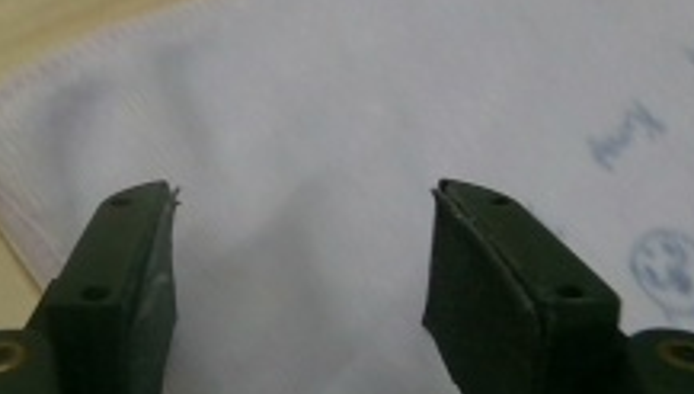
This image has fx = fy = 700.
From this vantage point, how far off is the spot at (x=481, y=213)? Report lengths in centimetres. 9.3 cm
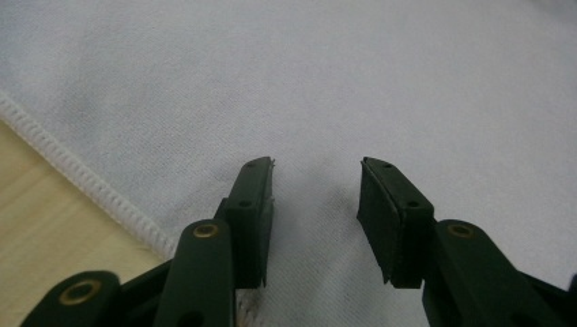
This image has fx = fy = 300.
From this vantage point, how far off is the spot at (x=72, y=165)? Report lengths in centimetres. 10.8 cm
